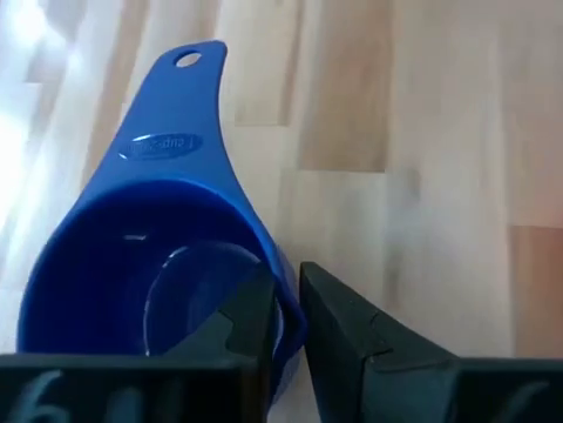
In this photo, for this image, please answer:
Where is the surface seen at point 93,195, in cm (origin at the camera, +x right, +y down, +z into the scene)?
(-5.8, -0.5, 11.3)

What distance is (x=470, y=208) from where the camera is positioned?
151 millimetres

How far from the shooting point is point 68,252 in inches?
4.48

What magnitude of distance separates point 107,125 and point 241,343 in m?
0.17

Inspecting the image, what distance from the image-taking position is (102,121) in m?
0.19

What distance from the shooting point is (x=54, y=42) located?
219 mm

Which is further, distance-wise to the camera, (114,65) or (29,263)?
(114,65)

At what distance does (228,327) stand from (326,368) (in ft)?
0.08

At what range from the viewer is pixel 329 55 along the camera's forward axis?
18.4 centimetres

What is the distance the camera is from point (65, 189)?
18.5 centimetres

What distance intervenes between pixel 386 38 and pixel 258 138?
0.08m

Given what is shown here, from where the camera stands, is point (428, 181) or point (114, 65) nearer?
point (428, 181)

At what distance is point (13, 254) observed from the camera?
17.8 cm

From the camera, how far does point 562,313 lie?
13.6cm

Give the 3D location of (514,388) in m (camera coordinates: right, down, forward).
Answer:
(0.022, 0.017, 0.038)

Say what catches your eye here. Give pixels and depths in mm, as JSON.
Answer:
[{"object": "handle", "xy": [190, 71], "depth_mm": 132}]

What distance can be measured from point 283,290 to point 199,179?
1.59 inches

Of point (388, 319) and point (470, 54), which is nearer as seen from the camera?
point (388, 319)
